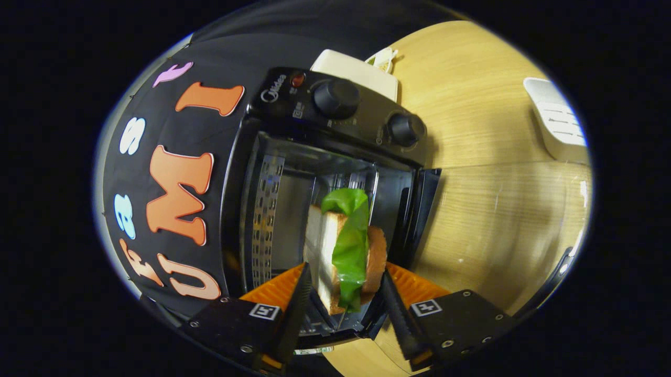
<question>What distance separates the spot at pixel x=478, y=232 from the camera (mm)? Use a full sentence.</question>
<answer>The spot at pixel x=478, y=232 has a depth from the camera of 115 mm.</answer>
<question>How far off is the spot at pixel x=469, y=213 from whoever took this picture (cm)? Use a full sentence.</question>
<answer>In this image, the depth of the spot at pixel x=469, y=213 is roughly 12.8 cm.</answer>
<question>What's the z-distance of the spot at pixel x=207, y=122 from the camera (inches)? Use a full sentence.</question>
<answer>Along the camera's viewing axis, the spot at pixel x=207, y=122 is 15.9 in out.</answer>
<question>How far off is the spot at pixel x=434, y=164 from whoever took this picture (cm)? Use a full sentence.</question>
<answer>Looking through the camera, the spot at pixel x=434, y=164 is about 17.5 cm away.</answer>
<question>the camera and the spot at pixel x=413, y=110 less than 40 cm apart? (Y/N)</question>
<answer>Y</answer>
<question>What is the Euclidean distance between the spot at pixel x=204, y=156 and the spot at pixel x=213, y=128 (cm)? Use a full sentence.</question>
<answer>The distance of the spot at pixel x=204, y=156 from the spot at pixel x=213, y=128 is about 11.5 cm.</answer>
